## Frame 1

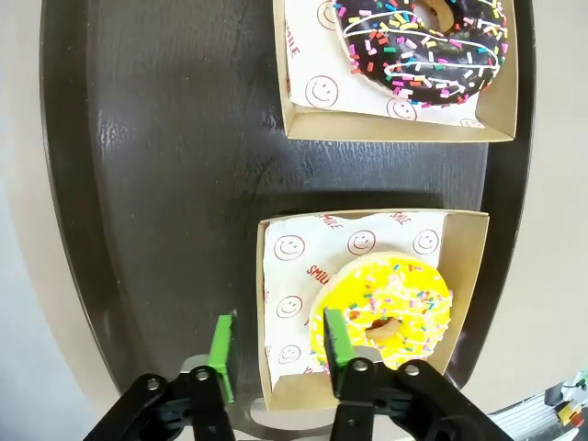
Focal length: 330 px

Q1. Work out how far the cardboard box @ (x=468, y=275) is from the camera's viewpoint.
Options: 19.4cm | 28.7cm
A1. 19.4cm

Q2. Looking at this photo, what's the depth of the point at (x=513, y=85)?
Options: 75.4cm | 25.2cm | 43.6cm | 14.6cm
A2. 14.6cm

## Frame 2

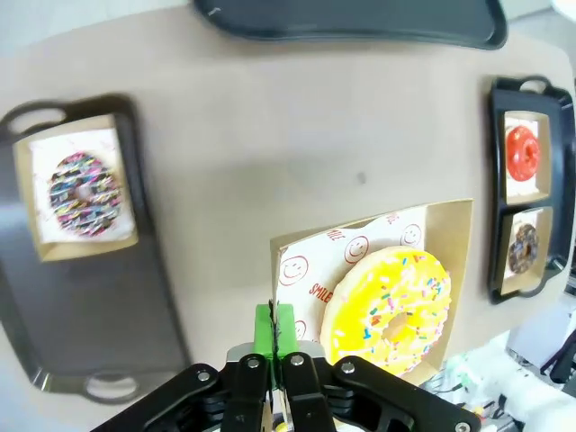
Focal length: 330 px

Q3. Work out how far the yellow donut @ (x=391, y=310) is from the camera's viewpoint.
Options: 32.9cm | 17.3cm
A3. 17.3cm

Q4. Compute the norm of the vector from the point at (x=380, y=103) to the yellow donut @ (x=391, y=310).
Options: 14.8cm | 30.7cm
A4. 30.7cm

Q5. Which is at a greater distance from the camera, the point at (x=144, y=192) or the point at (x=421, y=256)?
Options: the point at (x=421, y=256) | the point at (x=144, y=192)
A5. the point at (x=144, y=192)

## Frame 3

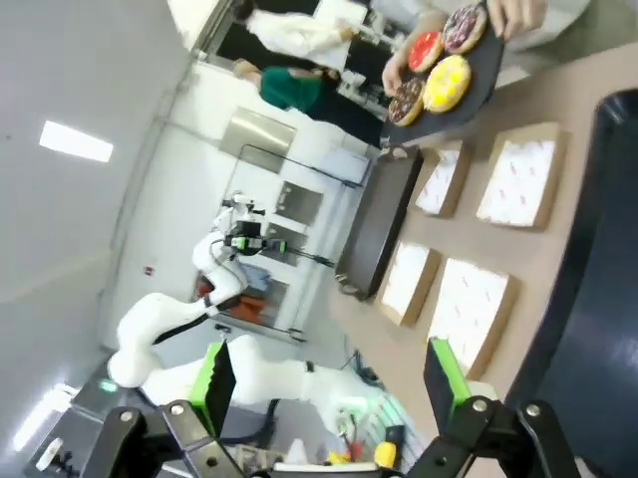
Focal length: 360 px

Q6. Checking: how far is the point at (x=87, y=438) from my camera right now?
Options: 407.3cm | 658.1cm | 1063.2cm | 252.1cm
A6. 252.1cm

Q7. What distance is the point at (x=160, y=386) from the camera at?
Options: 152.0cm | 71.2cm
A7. 71.2cm

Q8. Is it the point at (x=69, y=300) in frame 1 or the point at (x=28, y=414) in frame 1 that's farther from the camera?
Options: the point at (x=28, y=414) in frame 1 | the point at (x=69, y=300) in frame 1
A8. the point at (x=28, y=414) in frame 1

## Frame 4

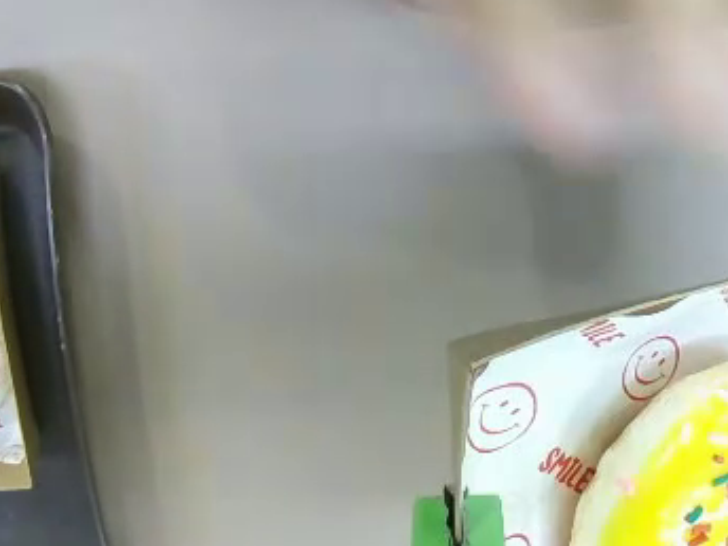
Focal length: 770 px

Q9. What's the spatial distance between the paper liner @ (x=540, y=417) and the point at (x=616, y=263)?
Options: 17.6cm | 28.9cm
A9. 17.6cm

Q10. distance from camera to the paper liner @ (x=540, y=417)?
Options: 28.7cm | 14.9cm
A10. 14.9cm

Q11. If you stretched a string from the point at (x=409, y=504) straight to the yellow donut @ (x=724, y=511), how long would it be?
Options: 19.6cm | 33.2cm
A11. 19.6cm

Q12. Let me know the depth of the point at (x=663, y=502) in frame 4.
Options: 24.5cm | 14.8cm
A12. 14.8cm

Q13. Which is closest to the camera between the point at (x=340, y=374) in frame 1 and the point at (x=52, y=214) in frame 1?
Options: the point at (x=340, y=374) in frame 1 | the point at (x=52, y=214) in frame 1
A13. the point at (x=340, y=374) in frame 1

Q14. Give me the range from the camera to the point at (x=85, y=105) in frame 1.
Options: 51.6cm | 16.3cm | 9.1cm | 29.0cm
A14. 16.3cm

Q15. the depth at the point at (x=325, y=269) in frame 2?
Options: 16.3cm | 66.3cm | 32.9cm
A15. 16.3cm

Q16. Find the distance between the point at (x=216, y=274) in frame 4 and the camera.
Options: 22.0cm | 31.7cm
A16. 31.7cm

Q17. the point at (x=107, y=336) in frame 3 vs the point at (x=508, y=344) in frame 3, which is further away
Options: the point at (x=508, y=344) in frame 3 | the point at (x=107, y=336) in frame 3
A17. the point at (x=107, y=336) in frame 3

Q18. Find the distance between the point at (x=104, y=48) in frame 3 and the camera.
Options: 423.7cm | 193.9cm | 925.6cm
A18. 193.9cm

